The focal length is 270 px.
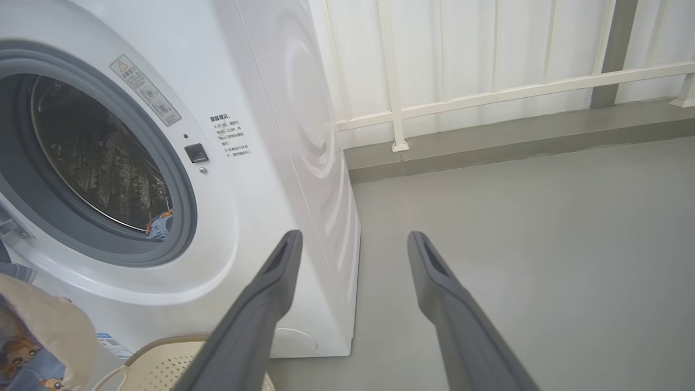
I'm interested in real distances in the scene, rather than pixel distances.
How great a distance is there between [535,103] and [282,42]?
1.328 meters

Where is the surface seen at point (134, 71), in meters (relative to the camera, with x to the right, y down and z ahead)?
(-0.230, -0.157, 0.283)

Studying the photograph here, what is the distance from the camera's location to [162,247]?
0.431 m

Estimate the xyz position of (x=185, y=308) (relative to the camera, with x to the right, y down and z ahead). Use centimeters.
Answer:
(-29.2, 17.1, 48.3)

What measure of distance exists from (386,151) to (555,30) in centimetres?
80.7

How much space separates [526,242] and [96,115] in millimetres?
1150

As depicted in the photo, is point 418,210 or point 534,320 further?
point 418,210

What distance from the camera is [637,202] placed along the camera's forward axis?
738 millimetres

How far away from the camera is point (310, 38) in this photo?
0.559m

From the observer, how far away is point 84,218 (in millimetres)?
488

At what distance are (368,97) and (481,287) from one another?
957mm

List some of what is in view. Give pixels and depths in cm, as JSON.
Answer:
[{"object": "white railing", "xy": [491, 97], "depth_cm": 113.8}]

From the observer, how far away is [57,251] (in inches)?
18.21

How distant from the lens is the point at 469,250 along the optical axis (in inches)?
29.23

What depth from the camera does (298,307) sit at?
45.7cm

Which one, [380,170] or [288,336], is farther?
[380,170]

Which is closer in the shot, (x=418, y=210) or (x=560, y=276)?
(x=560, y=276)

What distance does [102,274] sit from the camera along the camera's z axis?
1.588ft
